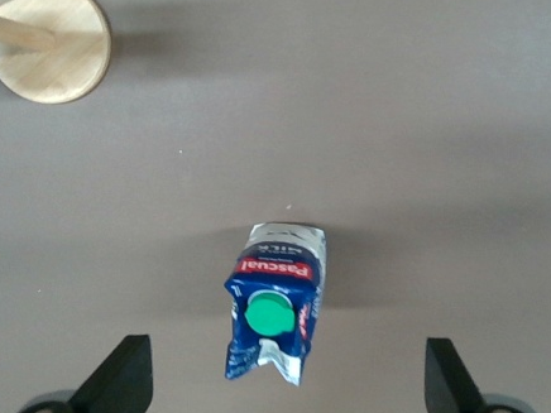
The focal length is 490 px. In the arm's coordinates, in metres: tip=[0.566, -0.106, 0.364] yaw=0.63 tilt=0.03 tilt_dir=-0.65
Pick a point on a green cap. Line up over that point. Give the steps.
Green cap: at (271, 316)
Where the gripper would land: (306, 199)
Gap right in the picture ≈ -0.023 m
Gap up in the picture ≈ -0.055 m
Picture right, in the arm's axes = (cos(yaw), sin(yaw)) = (cos(0.63), sin(0.63)) = (0.808, 0.589)
Picture up, in the arm's axes = (-sin(yaw), cos(yaw)) = (-0.589, 0.808)
Move = gap right * picture right + gap up * picture up = -0.023 * (0.808, 0.589) + (-0.055) * (-0.589, 0.808) = (0.014, -0.058) m
Target = tip + move = (0.566, -0.106) + (0.014, -0.058) = (0.580, -0.164) m
Distance to move = sqrt(0.014^2 + (-0.058)^2) = 0.060 m
Lined up to begin with (within 0.02 m)? 0.060 >= 0.02, so no
